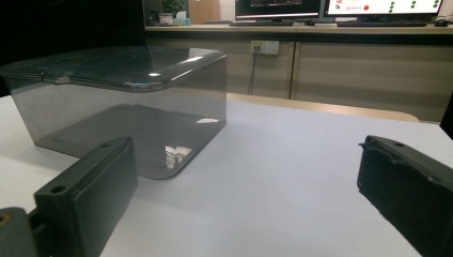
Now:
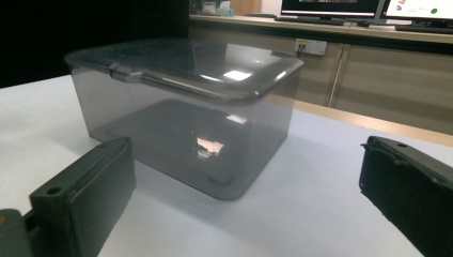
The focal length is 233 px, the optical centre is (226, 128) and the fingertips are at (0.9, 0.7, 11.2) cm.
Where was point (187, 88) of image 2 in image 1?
[109, 82]
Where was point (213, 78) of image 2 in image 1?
[132, 72]
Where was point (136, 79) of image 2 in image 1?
[65, 81]
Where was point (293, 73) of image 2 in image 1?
[213, 64]
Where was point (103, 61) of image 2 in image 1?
[34, 69]
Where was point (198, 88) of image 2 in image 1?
[118, 81]
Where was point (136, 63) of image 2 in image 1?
[66, 67]
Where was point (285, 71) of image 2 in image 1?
[206, 63]
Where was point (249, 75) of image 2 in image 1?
[167, 67]
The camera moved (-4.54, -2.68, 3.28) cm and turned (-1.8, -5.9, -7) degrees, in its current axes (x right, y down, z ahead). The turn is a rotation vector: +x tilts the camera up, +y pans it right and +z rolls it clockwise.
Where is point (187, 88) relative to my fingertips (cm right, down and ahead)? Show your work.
Same point in image 1: (109, 82)
Lens distortion: small
Without the rotation = (109, 82) rotated by (1.8, 5.9, 7) degrees = (143, 64)
Disparity in x = 143 − 187 = -44 px
Pixels from centre = 143 − 226 = -83 px
Depth = (focal length × move right − pixels from centre × move ahead) ÷ disparity = (233 × (-4.54) − (-83) × 3.28) ÷ (-44) = (-1057.82 − (-272.24)) ÷ (-44) = -785.58 ÷ (-44) = 17.9 cm
Right of the camera = (x − centre x) × depth ÷ focal length = (187 − 226) × 17.9 ÷ 233 = -3.0 cm
Down from the camera = (y − centre y) × depth ÷ focal length = (88 − 128) × 17.9 ÷ 233 = -3.1 cm
From the fingertips = (right, down, depth) − fingertips = (-3.0, -3.1, 17.9) − (0.9, 0.7, 11.2) = (-3.9, -3.8, 6.7) cm
If I closed now, would that point be between the fingertips? no
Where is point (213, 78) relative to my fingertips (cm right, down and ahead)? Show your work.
Same point in image 1: (132, 72)
Lens distortion: small
Without the rotation = (132, 72) rotated by (1.8, 5.9, 7) degrees = (166, 57)
Disparity in x = 166 − 213 = -47 px
Pixels from centre = 166 − 226 = -60 px
Depth = (focal length × move right − pixels from centre × move ahead) ÷ disparity = (233 × (-4.54) − (-60) × 3.28) ÷ (-47) = (-1057.82 − (-196.8)) ÷ (-47) = -861.02 ÷ (-47) = 18.3 cm
Right of the camera = (x − centre x) × depth ÷ focal length = (213 − 226) × 18.3 ÷ 233 = -1.0 cm
Down from the camera = (y − centre y) × depth ÷ focal length = (78 − 128) × 18.3 ÷ 233 = -3.9 cm
From the fingertips = (right, down, depth) − fingertips = (-1.0, -3.9, 18.3) − (0.9, 0.7, 11.2) = (-1.9, -4.6, 7.1) cm
If I closed now, would that point be between the fingertips? no
